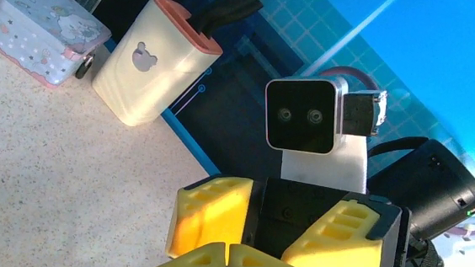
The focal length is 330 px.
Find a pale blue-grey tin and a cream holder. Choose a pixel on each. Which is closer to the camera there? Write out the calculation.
Pale blue-grey tin: pixel (42, 30), depth ≈ 46.9 cm
Cream holder: pixel (151, 58), depth ≈ 54.8 cm
Compare the depths: 46.9 < 54.8
Closer: pale blue-grey tin
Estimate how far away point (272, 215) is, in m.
0.19
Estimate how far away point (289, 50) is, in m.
0.68
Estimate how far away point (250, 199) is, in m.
0.18
